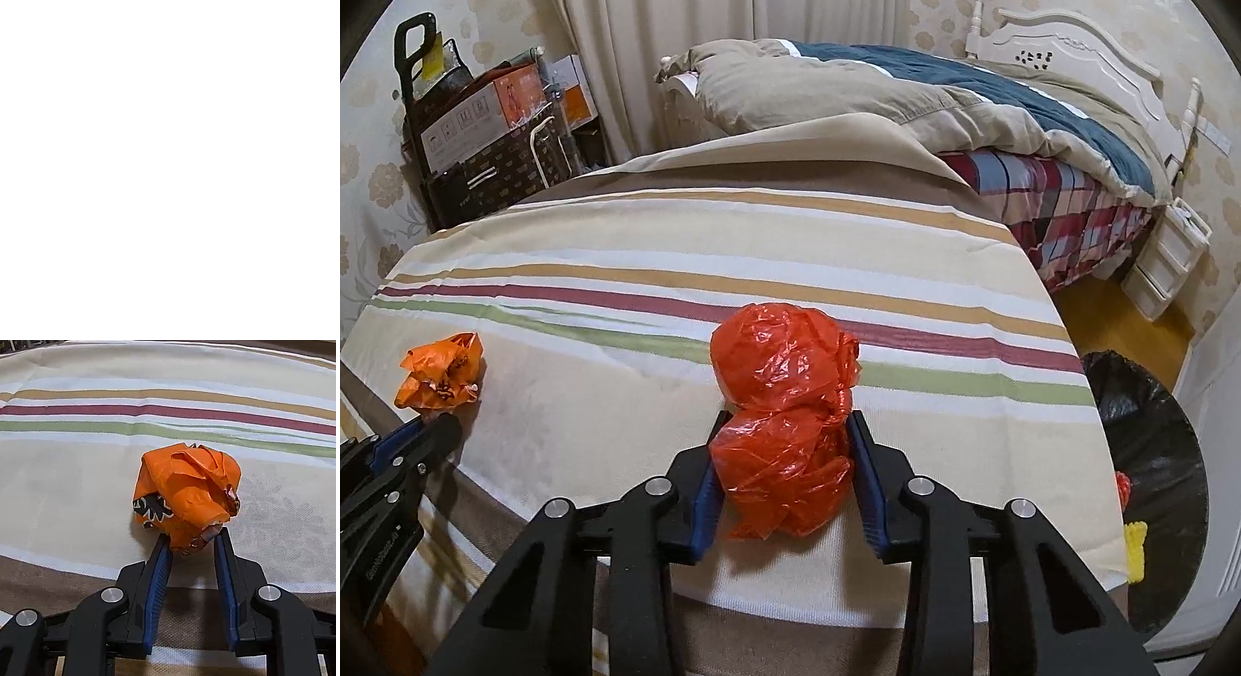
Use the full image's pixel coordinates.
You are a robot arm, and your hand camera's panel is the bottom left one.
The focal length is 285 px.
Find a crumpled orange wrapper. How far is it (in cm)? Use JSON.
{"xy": [186, 495], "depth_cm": 9.5}
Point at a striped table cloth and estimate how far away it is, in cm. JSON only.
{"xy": [50, 437], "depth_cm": 17.7}
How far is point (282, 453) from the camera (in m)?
0.17
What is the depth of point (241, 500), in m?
0.15
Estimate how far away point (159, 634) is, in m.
0.10
